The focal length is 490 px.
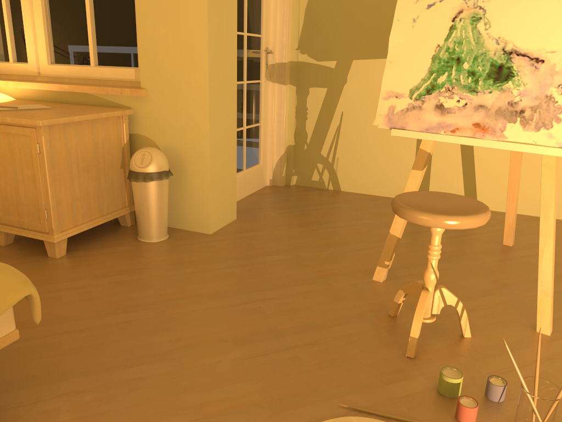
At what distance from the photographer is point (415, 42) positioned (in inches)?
86.5

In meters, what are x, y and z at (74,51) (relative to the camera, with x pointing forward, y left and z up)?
(3.19, 1.35, 1.04)

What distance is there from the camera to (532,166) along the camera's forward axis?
3455 mm

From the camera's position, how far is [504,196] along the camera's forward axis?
3579 mm

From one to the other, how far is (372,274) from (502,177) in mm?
1665

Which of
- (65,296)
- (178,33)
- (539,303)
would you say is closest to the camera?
(539,303)

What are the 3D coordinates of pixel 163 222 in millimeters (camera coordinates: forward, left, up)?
(2825, 680, -65)

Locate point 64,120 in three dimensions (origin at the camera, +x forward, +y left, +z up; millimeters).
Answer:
(2437, 1084, 452)

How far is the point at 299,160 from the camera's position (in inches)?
162

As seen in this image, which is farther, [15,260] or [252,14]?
[252,14]

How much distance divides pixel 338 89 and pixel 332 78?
10 cm

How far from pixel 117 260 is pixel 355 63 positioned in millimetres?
2319

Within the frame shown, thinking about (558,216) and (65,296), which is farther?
(558,216)

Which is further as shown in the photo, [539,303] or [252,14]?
[252,14]

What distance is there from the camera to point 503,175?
3.54 metres

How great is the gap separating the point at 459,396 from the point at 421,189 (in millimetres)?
2478

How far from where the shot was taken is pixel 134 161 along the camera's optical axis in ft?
8.83

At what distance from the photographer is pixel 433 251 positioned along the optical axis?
1.81 m

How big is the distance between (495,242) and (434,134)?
1.19 metres

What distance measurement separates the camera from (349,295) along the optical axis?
2.25 metres

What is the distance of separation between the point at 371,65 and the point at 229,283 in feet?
7.20

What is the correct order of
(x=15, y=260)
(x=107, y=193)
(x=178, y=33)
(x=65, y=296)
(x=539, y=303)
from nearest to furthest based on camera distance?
(x=539, y=303) → (x=65, y=296) → (x=15, y=260) → (x=178, y=33) → (x=107, y=193)

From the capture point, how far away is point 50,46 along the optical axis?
10.7 feet
